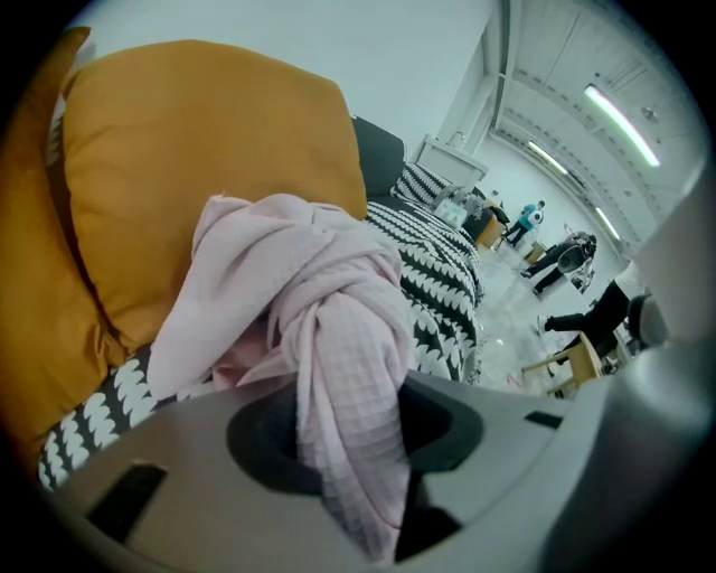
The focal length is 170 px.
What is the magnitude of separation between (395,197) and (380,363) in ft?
2.912

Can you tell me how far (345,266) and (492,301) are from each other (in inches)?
61.14

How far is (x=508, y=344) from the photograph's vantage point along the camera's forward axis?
2.944 ft

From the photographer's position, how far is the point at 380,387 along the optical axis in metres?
0.074

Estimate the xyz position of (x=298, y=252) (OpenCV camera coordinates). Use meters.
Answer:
(-0.038, -0.023, 0.105)

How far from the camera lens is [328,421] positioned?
6.8 cm

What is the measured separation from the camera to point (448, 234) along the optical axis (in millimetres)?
550

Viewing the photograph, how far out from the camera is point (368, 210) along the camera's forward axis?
0.494 metres

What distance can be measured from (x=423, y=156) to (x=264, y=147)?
1.286 meters

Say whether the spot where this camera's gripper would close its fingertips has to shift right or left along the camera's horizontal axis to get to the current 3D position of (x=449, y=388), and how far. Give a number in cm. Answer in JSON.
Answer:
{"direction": "right", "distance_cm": 3.6}

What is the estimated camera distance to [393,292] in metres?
0.101

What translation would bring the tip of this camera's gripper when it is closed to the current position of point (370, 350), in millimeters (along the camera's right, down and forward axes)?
(-1, -22, -30)

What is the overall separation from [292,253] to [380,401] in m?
0.099

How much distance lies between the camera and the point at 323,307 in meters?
0.093

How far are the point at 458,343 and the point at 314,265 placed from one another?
0.894ft

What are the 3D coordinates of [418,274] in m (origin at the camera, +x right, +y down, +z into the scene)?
(0.126, -0.025, 0.329)

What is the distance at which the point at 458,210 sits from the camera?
2.154ft

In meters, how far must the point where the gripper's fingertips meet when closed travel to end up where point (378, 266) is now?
0.068

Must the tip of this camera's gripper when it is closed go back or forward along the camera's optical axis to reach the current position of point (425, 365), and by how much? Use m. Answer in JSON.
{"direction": "forward", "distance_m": 0.087}

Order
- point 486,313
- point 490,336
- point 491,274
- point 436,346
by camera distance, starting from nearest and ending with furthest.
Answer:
point 436,346, point 490,336, point 486,313, point 491,274

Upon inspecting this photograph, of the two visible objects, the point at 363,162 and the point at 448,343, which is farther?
the point at 363,162

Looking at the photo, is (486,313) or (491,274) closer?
(486,313)

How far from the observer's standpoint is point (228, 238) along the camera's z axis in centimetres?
10.2

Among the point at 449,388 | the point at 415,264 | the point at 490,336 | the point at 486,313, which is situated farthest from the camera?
the point at 486,313

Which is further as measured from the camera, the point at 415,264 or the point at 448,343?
the point at 415,264

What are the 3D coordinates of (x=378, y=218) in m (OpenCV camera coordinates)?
(0.063, -0.196, 0.460)

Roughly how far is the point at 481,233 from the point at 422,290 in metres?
0.702
